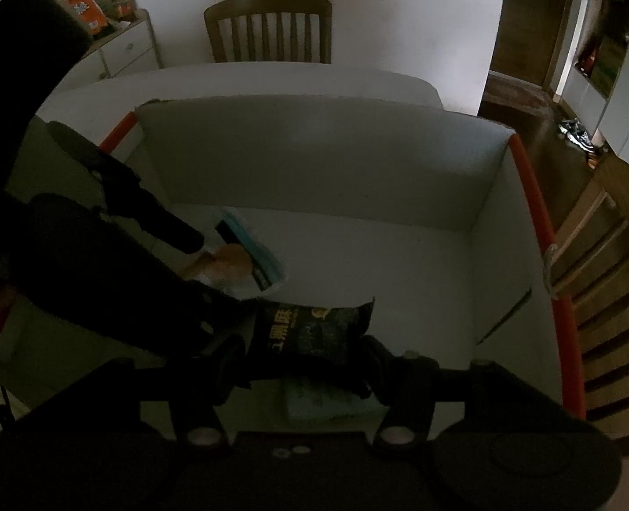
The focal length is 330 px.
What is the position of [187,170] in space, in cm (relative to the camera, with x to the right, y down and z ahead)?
(-10.2, -7.0, 24.7)

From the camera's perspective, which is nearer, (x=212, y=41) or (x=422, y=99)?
(x=422, y=99)

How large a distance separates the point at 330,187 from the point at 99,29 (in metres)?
1.201

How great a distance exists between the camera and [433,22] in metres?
0.831

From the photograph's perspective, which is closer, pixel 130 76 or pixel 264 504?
pixel 264 504

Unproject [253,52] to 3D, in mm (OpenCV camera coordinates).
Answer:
(-215, -734, 1010)

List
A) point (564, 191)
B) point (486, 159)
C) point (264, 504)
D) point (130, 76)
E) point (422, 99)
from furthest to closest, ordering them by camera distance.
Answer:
point (564, 191) → point (130, 76) → point (422, 99) → point (486, 159) → point (264, 504)

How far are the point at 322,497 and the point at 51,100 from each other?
3.004 feet

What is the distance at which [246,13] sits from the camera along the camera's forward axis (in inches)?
34.40

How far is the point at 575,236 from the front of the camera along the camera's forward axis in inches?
17.45

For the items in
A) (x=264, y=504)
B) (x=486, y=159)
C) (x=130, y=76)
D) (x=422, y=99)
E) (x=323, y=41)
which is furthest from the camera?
(x=323, y=41)

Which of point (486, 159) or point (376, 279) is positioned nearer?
point (486, 159)

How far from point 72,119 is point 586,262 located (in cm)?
94.8

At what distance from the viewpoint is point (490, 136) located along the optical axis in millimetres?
180

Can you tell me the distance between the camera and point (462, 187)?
21.8 centimetres

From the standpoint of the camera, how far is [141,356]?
7.86 inches

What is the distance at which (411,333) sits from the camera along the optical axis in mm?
211

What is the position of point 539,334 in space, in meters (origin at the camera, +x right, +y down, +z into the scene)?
(0.104, 0.035, 0.121)

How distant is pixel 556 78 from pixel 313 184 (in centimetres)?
278.5

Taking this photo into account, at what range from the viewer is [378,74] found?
437 mm

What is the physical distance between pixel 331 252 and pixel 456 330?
0.109 m

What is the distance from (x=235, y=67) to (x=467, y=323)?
0.503 metres

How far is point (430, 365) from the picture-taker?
3.52 inches
